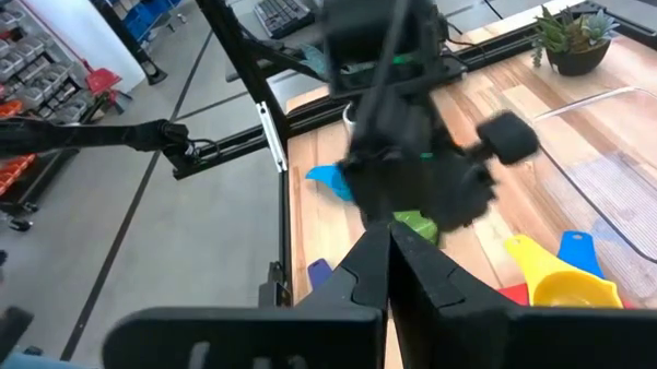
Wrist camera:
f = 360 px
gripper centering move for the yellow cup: Right: 21.0 cm / down: 18.3 cm
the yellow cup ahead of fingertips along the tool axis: 20.7 cm
